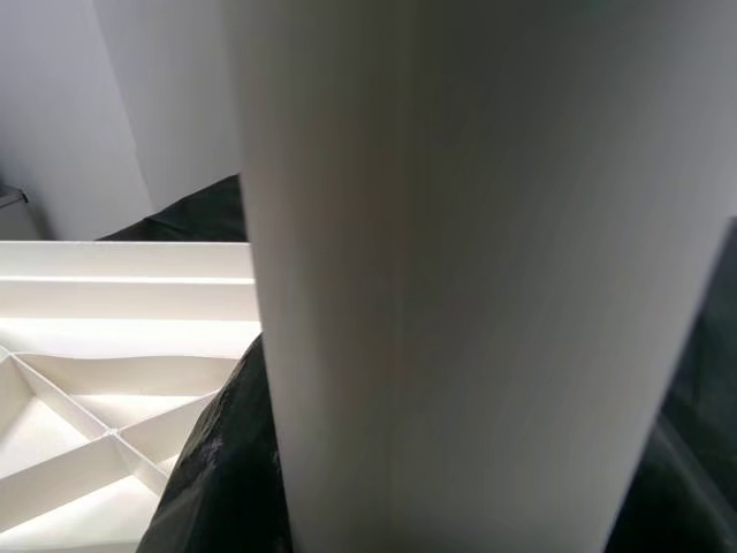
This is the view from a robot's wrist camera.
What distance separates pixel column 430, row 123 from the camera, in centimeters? 4.4 cm
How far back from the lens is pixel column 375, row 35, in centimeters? 4.2 cm
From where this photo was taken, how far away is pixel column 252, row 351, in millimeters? 76 mm
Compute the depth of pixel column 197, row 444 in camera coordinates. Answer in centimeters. 6.3 cm
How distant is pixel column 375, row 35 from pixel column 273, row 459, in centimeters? 5.1 cm
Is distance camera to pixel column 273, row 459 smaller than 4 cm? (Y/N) N
